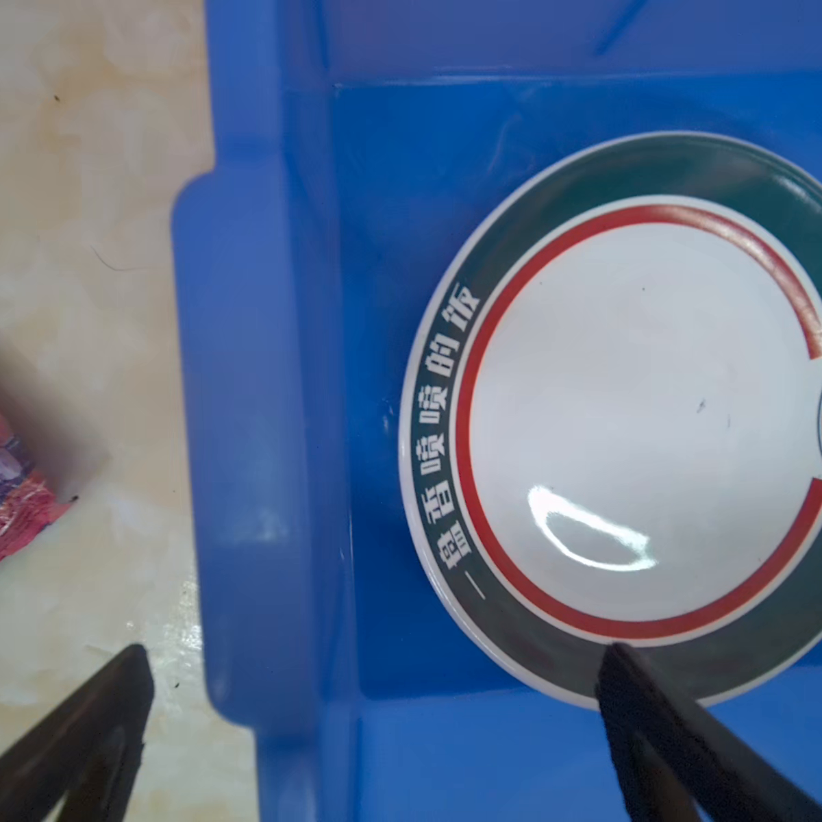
Pointing the fingers straight at the white dark-rimmed plate at pixel x=659, y=395 calls for a shift of 100mm right and 18mm up.
The up/down offset of the blue plastic bin at pixel x=390, y=109 from the tool axis, in the tool frame, is 102mm up.
In the gripper's forward direction, the gap from the tips to the white dark-rimmed plate at pixel x=659, y=395 measures 81mm.
The fingertips would draw level with the blue plastic bin at pixel x=390, y=109 after a forward move of 133mm.
The side-to-side move that centers the gripper on the blue plastic bin at pixel x=390, y=109 is 7mm right.
